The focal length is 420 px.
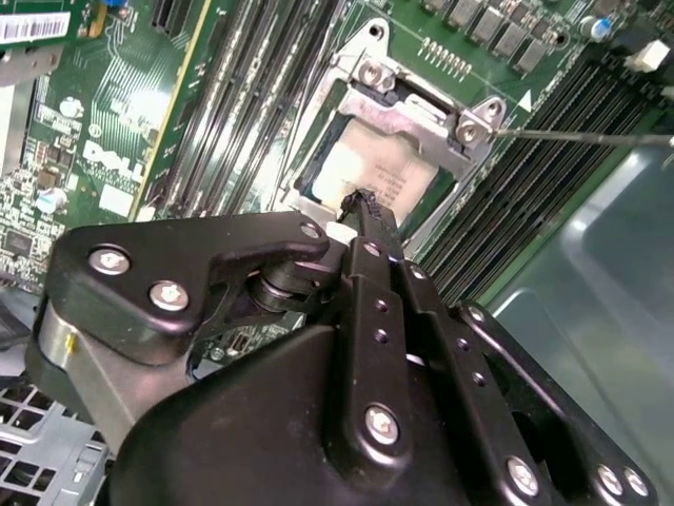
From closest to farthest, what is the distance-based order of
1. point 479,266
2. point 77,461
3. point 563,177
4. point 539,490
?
point 539,490, point 563,177, point 479,266, point 77,461

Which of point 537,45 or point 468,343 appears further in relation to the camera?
point 537,45

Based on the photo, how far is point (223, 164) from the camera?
0.585 ft

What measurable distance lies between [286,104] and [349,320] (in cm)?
11.0

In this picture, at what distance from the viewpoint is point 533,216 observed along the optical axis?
19.3cm

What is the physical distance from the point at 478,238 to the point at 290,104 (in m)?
0.106

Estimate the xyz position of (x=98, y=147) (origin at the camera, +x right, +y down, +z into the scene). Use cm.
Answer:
(-10.2, -4.4, 17.7)

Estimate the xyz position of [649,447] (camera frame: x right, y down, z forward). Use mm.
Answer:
(96, 61, 127)

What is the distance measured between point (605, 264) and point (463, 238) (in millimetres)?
59

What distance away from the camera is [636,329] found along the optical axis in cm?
14.6

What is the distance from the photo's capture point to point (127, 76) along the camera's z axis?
163 mm

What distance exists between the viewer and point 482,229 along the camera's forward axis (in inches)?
7.71

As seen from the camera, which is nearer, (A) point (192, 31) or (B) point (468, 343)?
(B) point (468, 343)

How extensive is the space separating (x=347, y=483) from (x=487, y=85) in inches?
6.12

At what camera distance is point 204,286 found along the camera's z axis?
0.263 ft

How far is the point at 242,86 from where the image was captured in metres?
0.163

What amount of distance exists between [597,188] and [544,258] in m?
0.039

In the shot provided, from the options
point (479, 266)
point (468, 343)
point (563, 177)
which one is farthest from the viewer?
point (479, 266)

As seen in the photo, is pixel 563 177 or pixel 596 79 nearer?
pixel 596 79

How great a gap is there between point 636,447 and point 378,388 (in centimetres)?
11.2

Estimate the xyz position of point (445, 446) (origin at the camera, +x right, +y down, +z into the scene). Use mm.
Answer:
(20, 36, 76)

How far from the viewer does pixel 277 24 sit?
0.500 feet

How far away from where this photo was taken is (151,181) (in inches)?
6.21
